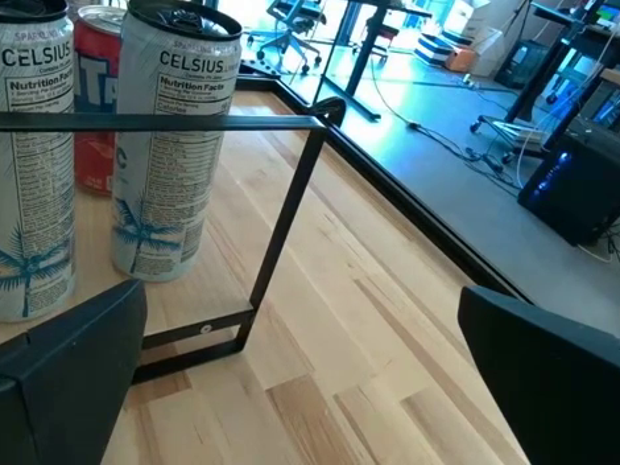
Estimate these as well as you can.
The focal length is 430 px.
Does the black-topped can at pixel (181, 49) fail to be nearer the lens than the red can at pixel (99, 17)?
no

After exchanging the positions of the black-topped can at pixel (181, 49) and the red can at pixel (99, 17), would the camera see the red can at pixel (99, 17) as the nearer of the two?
yes

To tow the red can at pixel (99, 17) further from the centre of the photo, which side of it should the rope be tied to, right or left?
left

